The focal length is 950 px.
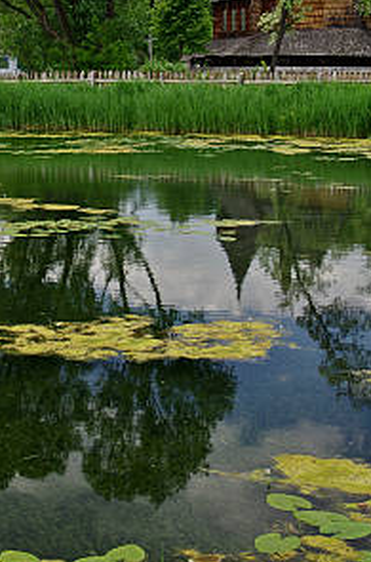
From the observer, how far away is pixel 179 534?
3.19 meters

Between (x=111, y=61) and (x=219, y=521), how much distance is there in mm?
36751

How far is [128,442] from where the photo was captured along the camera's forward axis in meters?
3.98

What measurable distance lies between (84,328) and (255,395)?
1.39 meters

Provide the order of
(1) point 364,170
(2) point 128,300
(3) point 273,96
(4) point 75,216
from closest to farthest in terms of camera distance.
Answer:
(2) point 128,300, (4) point 75,216, (1) point 364,170, (3) point 273,96

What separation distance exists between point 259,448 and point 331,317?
2182mm

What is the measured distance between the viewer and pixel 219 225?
30.2ft

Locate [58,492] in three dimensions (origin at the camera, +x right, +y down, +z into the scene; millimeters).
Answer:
(-455, 744, 3472)

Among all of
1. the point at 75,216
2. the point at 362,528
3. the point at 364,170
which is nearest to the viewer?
the point at 362,528

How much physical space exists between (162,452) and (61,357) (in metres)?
1.29

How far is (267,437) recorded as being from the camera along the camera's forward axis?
405 cm

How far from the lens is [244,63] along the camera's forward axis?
47274mm

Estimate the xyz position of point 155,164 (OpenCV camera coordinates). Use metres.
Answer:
(-0.46, -1.77, 14.50)

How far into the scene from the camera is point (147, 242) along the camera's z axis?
8231 mm

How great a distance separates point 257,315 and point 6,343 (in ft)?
5.37

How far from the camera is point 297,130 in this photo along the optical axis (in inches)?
767

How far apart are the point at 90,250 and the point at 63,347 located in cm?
279

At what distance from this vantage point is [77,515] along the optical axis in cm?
330

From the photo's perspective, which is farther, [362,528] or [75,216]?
[75,216]

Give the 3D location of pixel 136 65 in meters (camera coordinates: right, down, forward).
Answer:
(-2.15, -9.41, 41.14)

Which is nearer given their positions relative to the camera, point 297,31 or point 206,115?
point 206,115

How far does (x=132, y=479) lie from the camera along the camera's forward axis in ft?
11.9

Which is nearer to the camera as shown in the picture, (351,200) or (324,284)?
(324,284)
